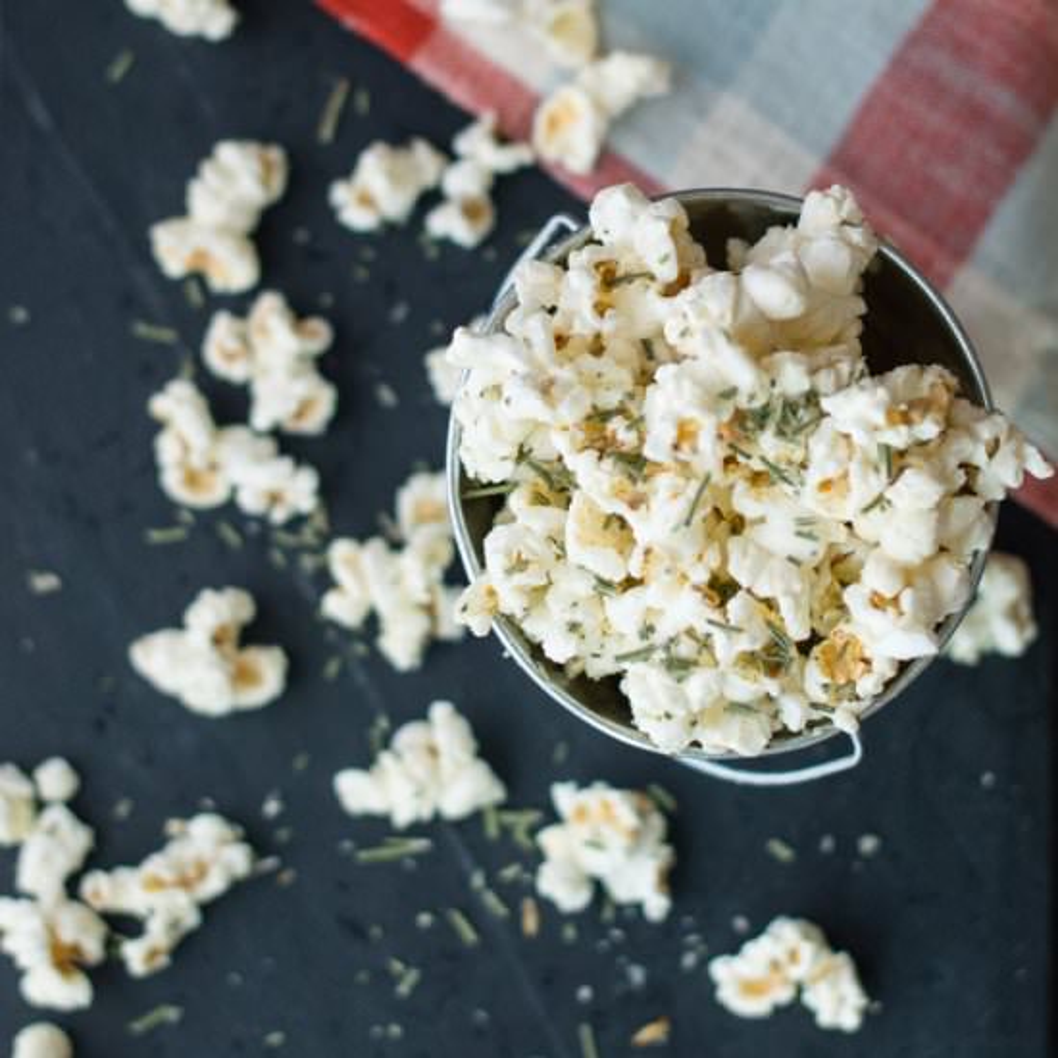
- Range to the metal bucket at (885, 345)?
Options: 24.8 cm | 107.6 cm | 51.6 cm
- 51.6 cm
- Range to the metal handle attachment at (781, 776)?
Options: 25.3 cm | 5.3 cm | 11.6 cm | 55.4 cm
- 55.4 cm
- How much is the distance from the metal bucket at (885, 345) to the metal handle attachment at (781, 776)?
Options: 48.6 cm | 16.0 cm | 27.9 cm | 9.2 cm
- 9.2 cm
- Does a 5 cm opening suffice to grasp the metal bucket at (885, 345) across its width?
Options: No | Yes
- No
